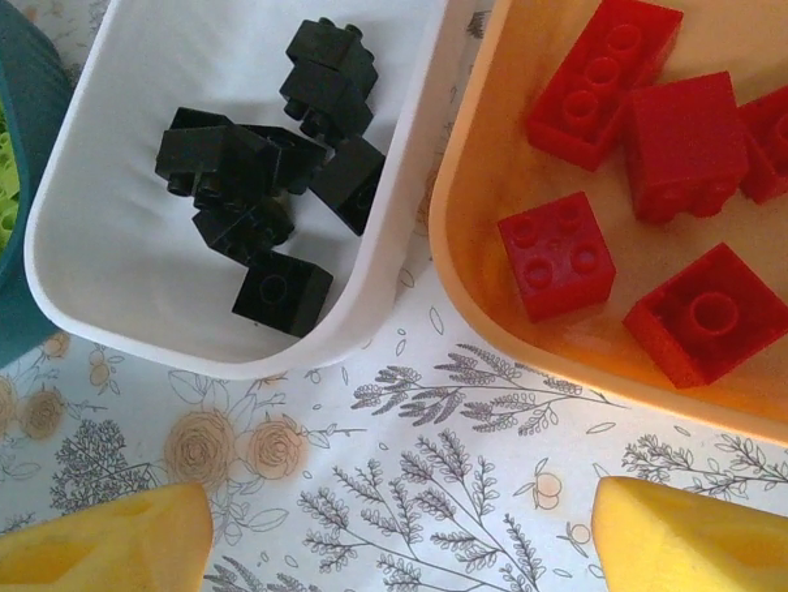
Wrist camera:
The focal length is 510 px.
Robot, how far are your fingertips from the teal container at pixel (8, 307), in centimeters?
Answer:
around 23.4cm
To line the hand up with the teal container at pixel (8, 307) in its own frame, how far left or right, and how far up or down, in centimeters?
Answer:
left 18.1cm, down 2.5cm
